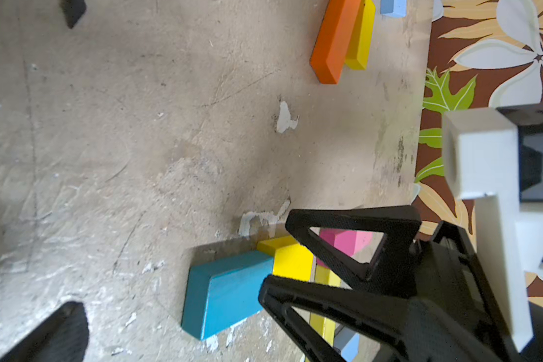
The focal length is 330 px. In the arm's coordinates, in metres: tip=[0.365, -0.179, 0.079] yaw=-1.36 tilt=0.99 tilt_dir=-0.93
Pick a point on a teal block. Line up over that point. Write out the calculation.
Teal block: at (223, 282)
Going straight down, the gripper lands at: (118, 256)
Gap right in the image ≈ 0.049 m
Gap up in the image ≈ -0.029 m
Image right, in the arm's axes = (cos(yaw), sin(yaw)) = (cos(-1.36), sin(-1.36)) = (0.209, -0.978)
Image up, in the arm's axes = (-sin(yaw), cos(yaw)) = (0.978, 0.209)
Move = gap right × image right + gap up × image up = 0.049 × (0.209, -0.978) + (-0.029) × (0.978, 0.209) = (-0.018, -0.054) m
New position = tip + move = (0.365, -0.179) + (-0.018, -0.054) = (0.347, -0.233) m
Distance to move = √((-0.018)² + (-0.054)²) = 0.057 m
Lined up before the move (within 0.02 m)? 0.057 ≥ 0.02, so no
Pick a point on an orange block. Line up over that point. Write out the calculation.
Orange block: at (329, 55)
Going straight down, the gripper lands at: (118, 256)
Gap right in the image ≈ 0.169 m
Gap up in the image ≈ 0.088 m
Image right, in the arm's axes = (cos(yaw), sin(yaw)) = (cos(-1.36), sin(-1.36)) = (0.209, -0.978)
Image up, in the arm's axes = (-sin(yaw), cos(yaw)) = (0.978, 0.209)
Move = gap right × image right + gap up × image up = 0.169 × (0.209, -0.978) + 0.088 × (0.978, 0.209) = (0.121, -0.147) m
New position = tip + move = (0.365, -0.179) + (0.121, -0.147) = (0.486, -0.326) m
Distance to move = √(0.121² + (-0.147)²) = 0.190 m
Lined up before the move (within 0.02 m)? 0.190 ≥ 0.02, so no
